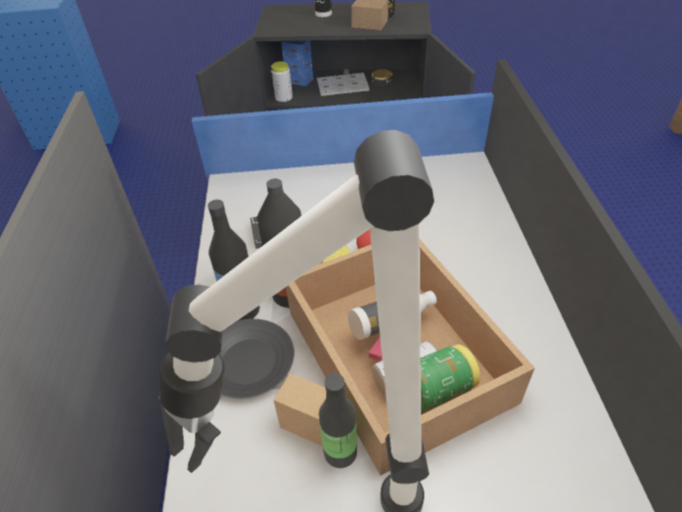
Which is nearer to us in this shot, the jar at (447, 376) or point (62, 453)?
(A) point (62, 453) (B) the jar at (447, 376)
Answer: (B) the jar at (447, 376)
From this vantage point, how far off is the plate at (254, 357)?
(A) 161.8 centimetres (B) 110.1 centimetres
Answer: (B) 110.1 centimetres
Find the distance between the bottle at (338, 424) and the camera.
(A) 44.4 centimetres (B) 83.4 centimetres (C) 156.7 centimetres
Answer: (B) 83.4 centimetres
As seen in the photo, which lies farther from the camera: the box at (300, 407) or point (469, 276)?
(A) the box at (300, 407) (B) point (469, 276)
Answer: (B) point (469, 276)
